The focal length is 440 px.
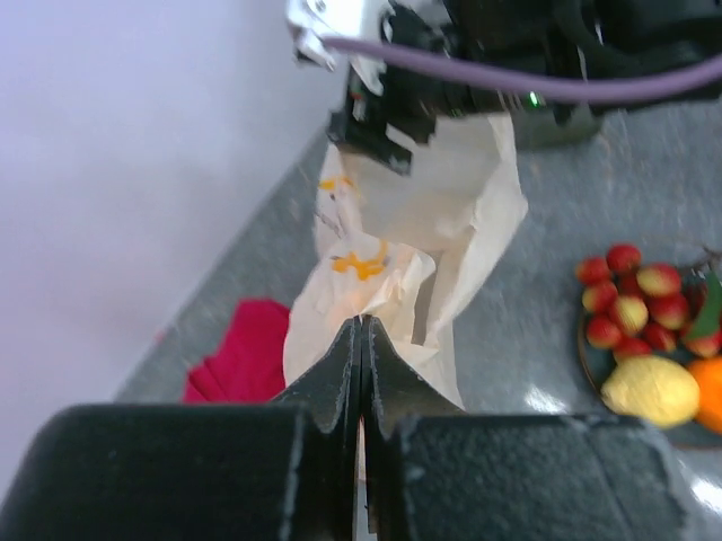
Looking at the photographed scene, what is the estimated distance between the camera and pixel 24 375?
1.517 feet

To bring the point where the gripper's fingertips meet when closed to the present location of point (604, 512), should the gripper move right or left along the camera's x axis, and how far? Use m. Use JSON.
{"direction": "right", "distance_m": 0.018}

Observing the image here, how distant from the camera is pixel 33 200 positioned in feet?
1.292

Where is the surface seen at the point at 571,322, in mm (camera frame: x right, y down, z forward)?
(259, 64, 559)

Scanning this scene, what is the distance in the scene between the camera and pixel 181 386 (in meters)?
0.598

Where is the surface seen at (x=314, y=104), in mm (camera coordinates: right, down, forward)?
(-81, -256, 672)

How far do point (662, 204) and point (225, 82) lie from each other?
59.8 cm

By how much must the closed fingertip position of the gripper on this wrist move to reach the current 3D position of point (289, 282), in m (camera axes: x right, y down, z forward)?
(-0.111, -0.004, 0.491)

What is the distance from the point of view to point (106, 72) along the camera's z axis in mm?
399

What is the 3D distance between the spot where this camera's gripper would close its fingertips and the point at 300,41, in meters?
0.188

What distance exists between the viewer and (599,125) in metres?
0.628

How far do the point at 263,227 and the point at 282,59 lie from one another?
242 mm

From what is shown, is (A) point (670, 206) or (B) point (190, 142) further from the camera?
(A) point (670, 206)

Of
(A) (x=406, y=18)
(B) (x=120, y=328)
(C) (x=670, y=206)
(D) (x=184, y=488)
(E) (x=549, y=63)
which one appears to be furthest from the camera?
(C) (x=670, y=206)

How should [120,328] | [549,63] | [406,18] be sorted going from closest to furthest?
1. [549,63]
2. [406,18]
3. [120,328]

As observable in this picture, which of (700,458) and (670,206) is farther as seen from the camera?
(670,206)

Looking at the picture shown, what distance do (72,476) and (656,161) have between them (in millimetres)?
770

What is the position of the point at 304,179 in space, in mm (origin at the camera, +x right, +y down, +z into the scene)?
(-102, -149, 714)

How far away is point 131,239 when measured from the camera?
50.2 cm

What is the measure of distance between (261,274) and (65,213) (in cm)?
27.2

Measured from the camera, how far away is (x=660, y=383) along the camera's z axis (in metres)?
0.437

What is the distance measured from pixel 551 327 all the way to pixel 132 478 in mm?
588

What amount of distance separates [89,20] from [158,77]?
78 mm

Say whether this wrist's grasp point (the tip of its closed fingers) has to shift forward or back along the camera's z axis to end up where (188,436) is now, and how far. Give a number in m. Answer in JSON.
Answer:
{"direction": "back", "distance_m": 0.117}

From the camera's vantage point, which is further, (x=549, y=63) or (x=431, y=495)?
(x=549, y=63)

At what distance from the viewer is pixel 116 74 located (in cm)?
40.7

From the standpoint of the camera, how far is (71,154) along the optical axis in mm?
405
